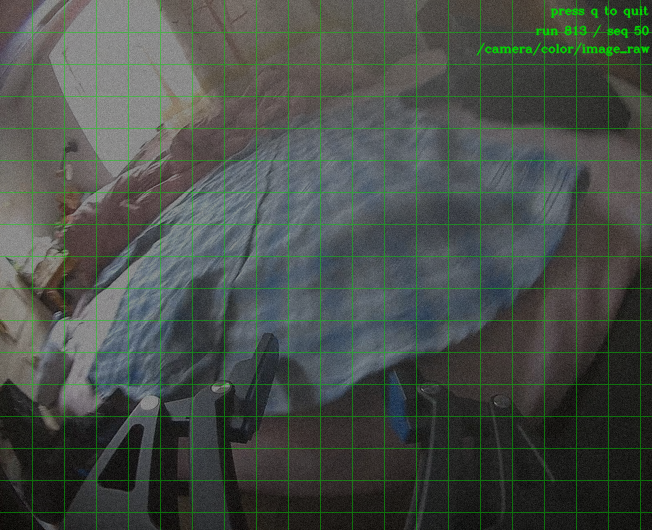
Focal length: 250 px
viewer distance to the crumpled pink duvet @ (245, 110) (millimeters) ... 756
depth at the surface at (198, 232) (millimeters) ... 343
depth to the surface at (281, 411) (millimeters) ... 103
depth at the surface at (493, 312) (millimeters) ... 87
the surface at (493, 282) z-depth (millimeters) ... 94
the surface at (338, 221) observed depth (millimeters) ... 162
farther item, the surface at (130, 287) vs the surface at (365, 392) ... surface at (130, 287)
